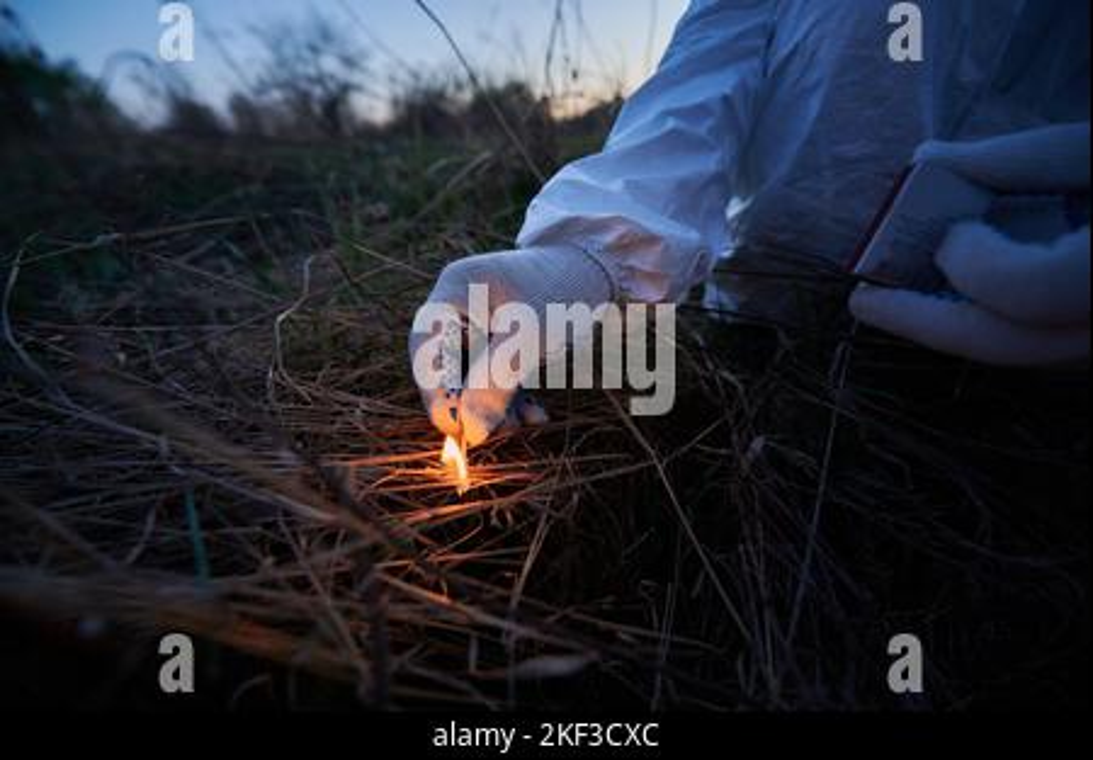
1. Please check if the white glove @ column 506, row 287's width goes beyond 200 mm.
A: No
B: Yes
A
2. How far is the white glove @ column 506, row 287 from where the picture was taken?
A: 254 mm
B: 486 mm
B
